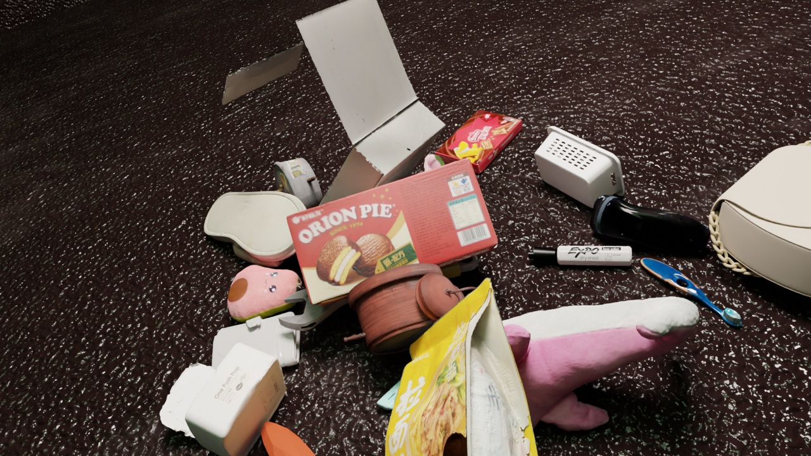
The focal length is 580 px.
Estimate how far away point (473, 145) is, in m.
0.964
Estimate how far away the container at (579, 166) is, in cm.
82.7
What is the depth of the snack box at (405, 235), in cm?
71.7
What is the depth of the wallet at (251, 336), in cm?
75.8
